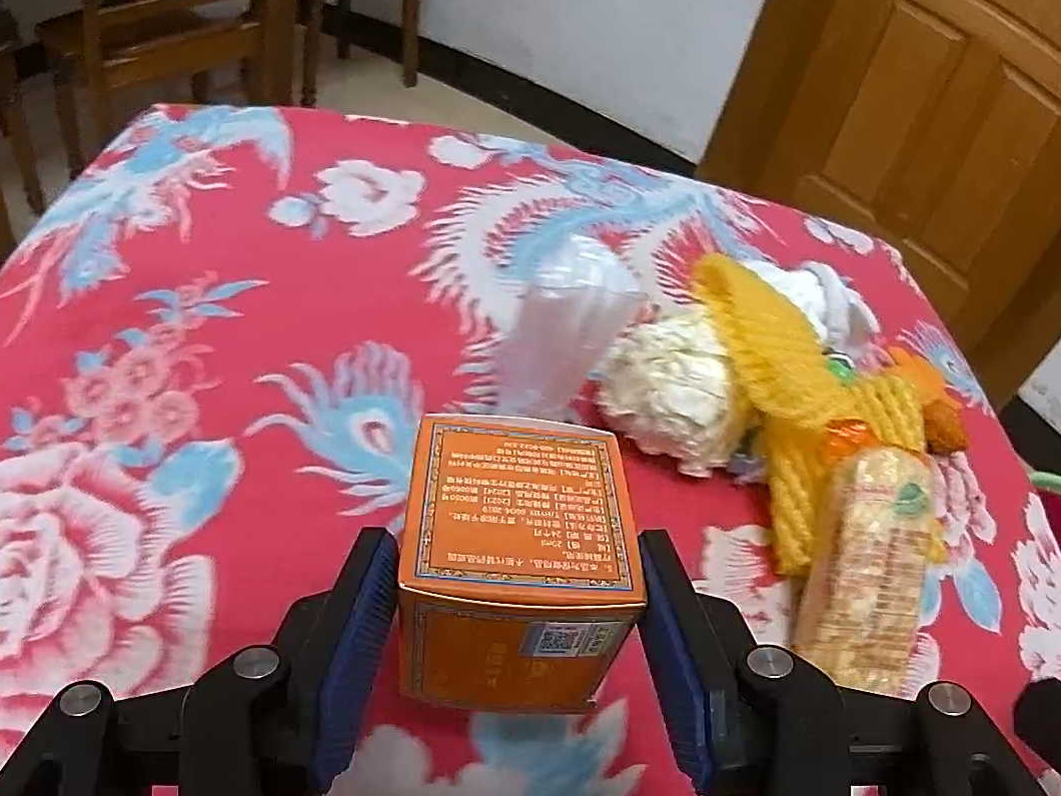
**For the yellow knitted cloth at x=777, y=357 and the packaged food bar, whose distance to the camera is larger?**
Farther: the yellow knitted cloth

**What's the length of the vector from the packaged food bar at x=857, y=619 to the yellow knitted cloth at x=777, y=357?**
~92 millimeters

